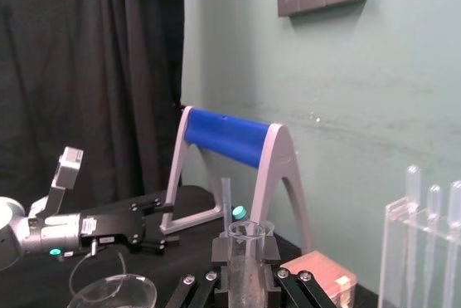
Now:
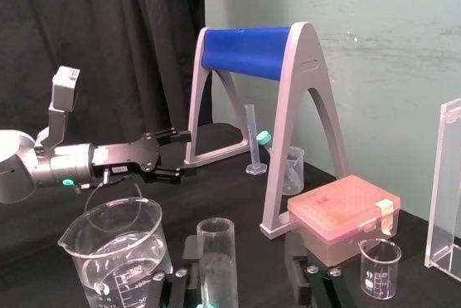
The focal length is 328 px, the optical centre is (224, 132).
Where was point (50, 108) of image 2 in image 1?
[53, 185]
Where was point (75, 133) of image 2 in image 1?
[41, 184]
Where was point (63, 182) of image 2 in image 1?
[50, 251]
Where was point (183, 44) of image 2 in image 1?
[162, 108]
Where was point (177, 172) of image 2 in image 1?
[162, 244]
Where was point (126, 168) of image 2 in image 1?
[113, 239]
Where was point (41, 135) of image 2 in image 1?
[36, 207]
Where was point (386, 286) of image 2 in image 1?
out of view
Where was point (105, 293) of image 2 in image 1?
out of view
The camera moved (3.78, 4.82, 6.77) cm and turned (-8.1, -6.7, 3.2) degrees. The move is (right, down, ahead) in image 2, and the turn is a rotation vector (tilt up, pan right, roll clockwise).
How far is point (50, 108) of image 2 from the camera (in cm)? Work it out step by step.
Match in image 1: (53, 185)
Lens distortion: small
Without the rotation = (53, 185) rotated by (8.1, 6.7, -3.2) degrees = (103, 144)
Disparity in x = 103 - 50 = 53 px
Pixels from centre = 103 - 224 = -121 px
Depth = (focal length * move right - pixels from centre * move ahead) / disparity = (328 * 3.78 - (-121) * 6.77) / 53 = (1239.84 - (-819.17)) / 53 = 2059.01 / 53 = 38.8 cm
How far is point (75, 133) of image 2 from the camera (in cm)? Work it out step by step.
Match in image 1: (41, 184)
Lens distortion: small
Without the rotation = (41, 184) rotated by (8.1, 6.7, -3.2) degrees = (92, 144)
Disparity in x = 92 - 75 = 17 px
Pixels from centre = 92 - 224 = -132 px
Depth = (focal length * move right - pixels from centre * move ahead) / disparity = (328 * 3.78 - (-132) * 6.77) / 17 = (1239.84 - (-893.64)) / 17 = 2133.48 / 17 = 125.5 cm
